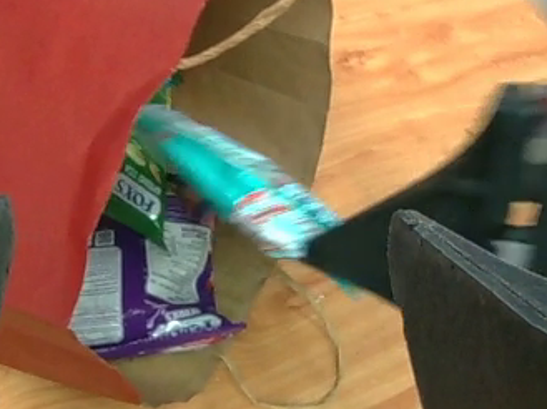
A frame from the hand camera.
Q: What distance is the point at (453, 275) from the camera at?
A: Around 0.117 metres.
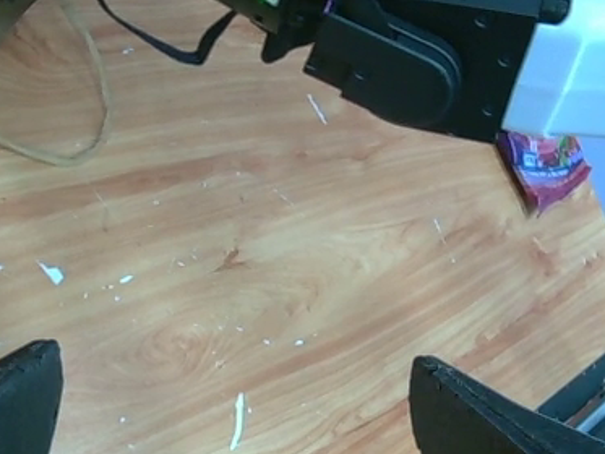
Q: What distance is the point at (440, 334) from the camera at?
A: Around 0.509 metres.
